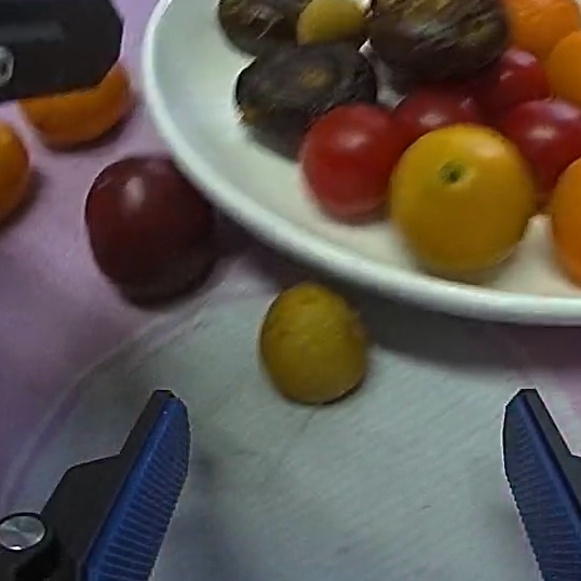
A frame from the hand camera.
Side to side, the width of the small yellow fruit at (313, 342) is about 2.7 cm.
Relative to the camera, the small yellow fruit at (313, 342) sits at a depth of 15.4 cm.
